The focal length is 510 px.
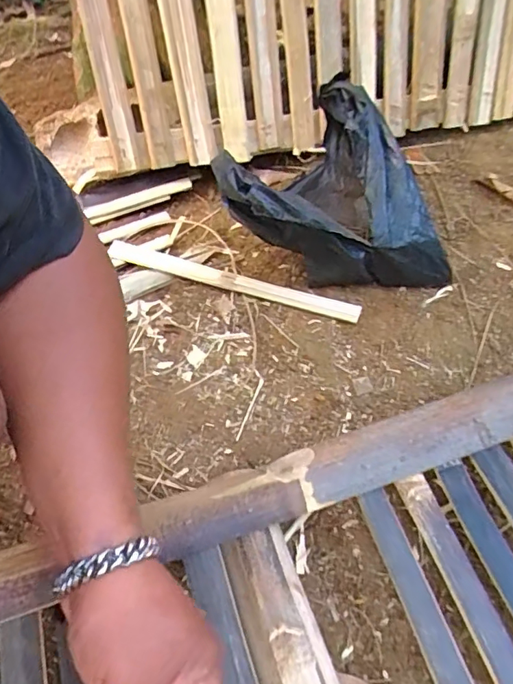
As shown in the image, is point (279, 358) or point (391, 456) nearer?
point (391, 456)

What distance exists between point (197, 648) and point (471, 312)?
460 mm

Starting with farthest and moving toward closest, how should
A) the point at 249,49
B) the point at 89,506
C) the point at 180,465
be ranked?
the point at 249,49 > the point at 180,465 > the point at 89,506

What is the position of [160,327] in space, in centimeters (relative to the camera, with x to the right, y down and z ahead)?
(-11.0, -1.7, 59.0)

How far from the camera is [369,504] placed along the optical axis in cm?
40.5

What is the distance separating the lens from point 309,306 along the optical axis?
58.7cm

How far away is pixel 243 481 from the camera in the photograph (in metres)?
0.407

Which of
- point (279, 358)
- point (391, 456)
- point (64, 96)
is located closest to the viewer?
point (391, 456)

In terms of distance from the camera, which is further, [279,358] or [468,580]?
[279,358]

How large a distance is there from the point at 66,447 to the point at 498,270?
1.764 ft

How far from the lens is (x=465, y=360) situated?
547 millimetres

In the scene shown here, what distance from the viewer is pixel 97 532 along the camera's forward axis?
286 mm

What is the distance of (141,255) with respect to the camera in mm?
643

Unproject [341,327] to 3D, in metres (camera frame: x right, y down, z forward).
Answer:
(0.095, -0.016, 0.574)

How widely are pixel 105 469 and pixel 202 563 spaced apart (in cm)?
13.2

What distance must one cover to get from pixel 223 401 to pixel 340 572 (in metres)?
0.196

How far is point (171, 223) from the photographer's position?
27.21 inches

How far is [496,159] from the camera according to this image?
744mm

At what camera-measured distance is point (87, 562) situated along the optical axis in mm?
276

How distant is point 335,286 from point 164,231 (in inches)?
9.80

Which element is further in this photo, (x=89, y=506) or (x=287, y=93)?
(x=287, y=93)

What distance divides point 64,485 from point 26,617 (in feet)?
0.458

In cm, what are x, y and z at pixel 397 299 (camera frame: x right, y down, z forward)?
(16.3, -5.0, 59.4)
